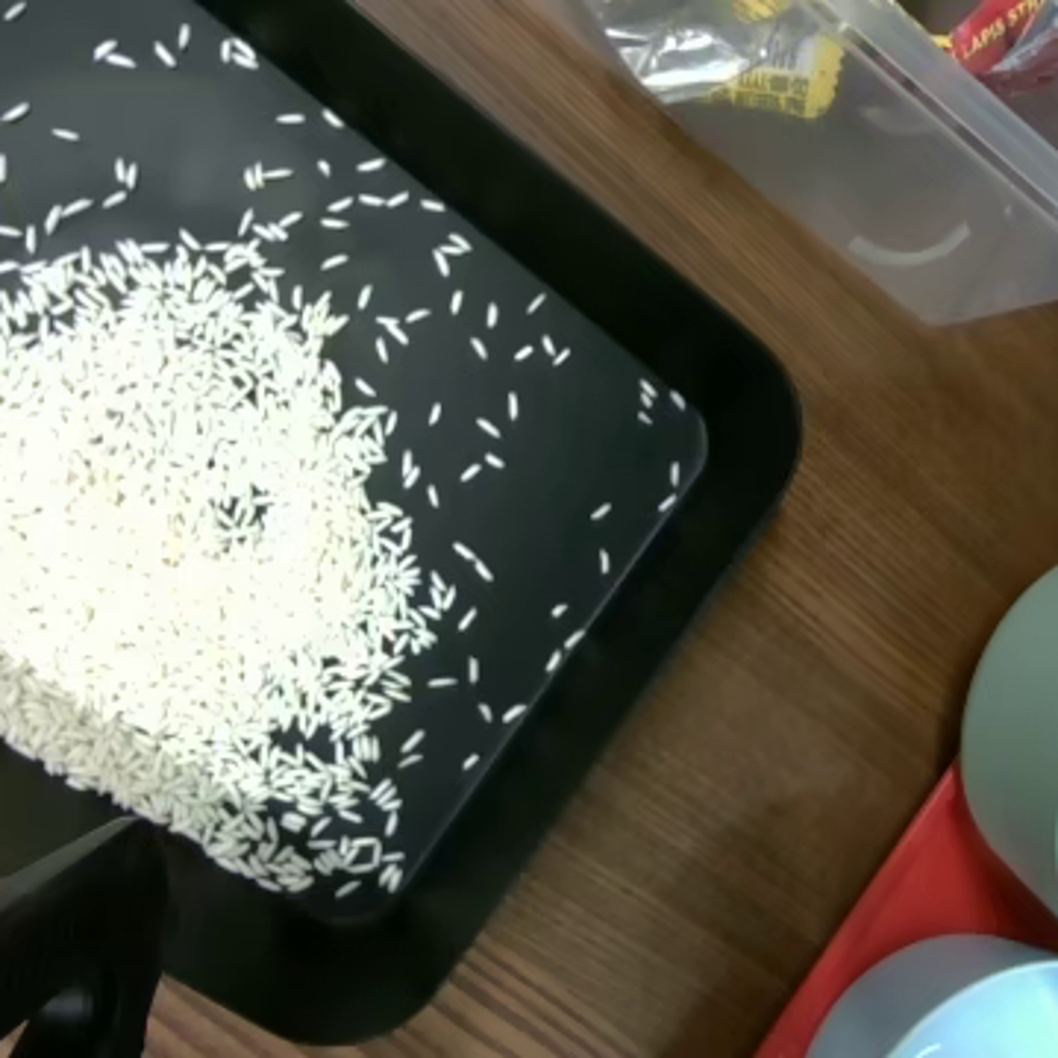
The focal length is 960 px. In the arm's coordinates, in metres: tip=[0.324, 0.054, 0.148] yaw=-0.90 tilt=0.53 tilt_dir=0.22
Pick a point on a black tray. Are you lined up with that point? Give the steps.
Black tray: at (327, 971)
Spot straight below the gripper: (485, 672)
Offset right in the image ≈ -0.038 m
Offset up in the image ≈ -0.068 m
Image right, in the arm's axes = (cos(yaw), sin(yaw)) = (cos(-0.90), sin(-0.90)) = (0.622, -0.783)
Image up, in the arm's axes = (-sin(yaw), cos(yaw)) = (0.783, 0.622)
Move = offset right × image right + offset up × image up = -0.038 × (0.622, -0.783) + (-0.068) × (0.783, 0.622) = (-0.077, -0.013) m
New position = tip + move = (0.324, 0.054) + (-0.077, -0.013) = (0.247, 0.041) m
Length of the move = √((-0.077)² + (-0.013)²) = 0.078 m
Lined up (within 0.02 m)? 0.078 ≥ 0.02, so no
